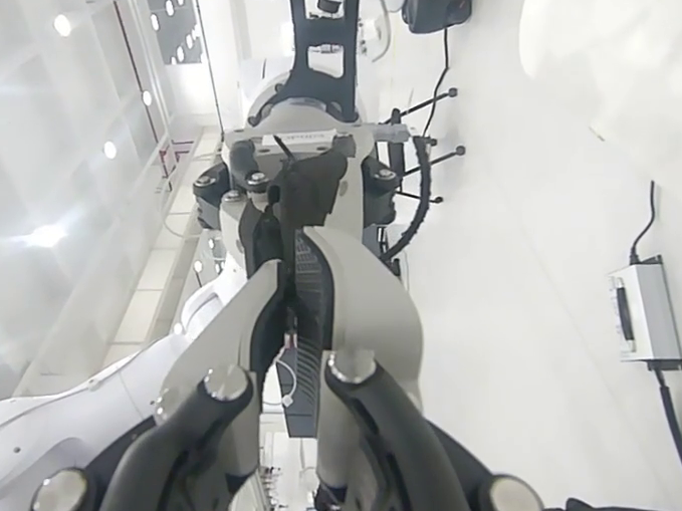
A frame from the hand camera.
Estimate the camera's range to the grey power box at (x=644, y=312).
It's roughly 1095 mm from the lens.
